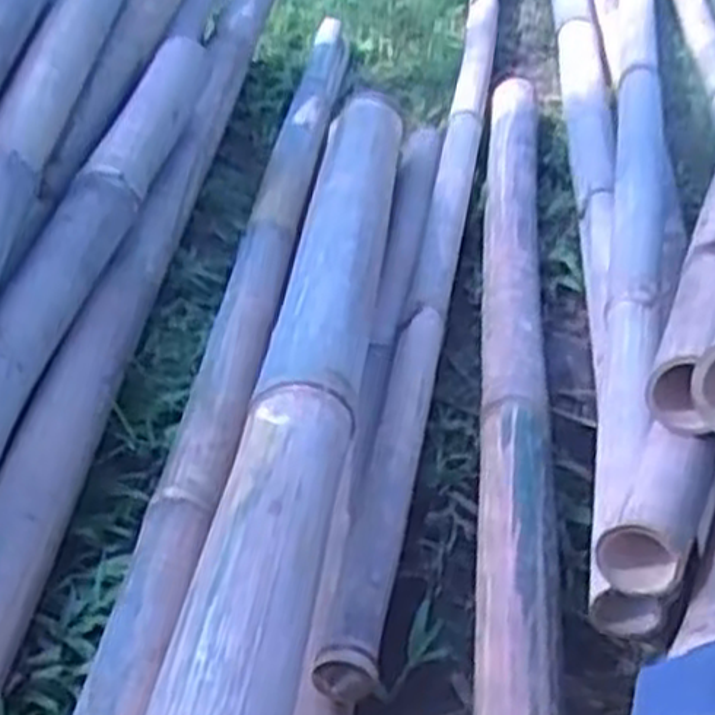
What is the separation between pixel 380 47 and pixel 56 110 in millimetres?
1006

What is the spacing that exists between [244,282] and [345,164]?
0.170m

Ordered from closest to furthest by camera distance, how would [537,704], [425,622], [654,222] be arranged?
[537,704] → [425,622] → [654,222]

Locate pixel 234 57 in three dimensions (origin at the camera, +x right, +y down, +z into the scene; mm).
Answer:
(-171, -410, 1562)

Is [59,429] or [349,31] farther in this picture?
[349,31]

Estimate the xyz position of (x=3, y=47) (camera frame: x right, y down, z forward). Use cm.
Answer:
(-36.3, -31.5, 115.4)

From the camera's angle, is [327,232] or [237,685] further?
[327,232]

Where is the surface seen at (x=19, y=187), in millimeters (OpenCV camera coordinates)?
(-327, -162, 1074)

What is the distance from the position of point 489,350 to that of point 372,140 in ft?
1.004

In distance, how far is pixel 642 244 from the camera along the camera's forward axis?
3.660 feet

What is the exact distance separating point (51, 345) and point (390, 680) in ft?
1.440

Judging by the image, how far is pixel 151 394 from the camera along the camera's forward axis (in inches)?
44.19

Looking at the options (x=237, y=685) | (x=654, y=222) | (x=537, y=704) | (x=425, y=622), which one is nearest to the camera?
(x=237, y=685)

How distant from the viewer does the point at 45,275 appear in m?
1.049

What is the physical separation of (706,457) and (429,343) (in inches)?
16.89

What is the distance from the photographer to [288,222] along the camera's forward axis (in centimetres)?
131.5

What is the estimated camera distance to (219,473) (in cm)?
95.3

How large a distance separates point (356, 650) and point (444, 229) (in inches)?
25.55

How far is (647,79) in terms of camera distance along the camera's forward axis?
1.475m

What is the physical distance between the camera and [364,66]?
6.472 ft

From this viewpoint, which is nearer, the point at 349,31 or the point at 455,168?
the point at 455,168

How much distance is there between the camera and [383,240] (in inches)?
45.61

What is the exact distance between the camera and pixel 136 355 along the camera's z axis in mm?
1138
